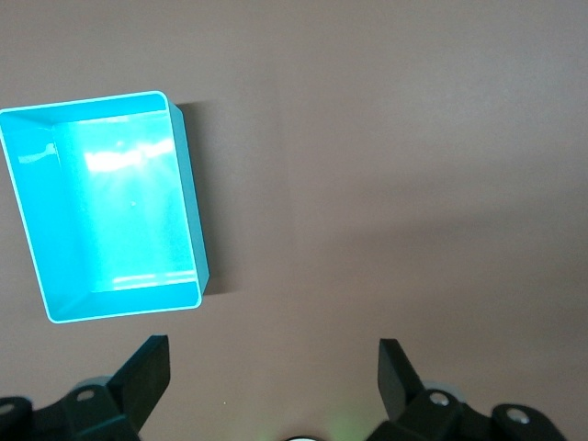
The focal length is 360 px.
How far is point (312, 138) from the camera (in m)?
0.601
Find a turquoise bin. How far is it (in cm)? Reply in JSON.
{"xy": [101, 170], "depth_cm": 60.4}
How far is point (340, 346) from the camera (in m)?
0.671
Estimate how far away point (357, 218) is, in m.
0.628
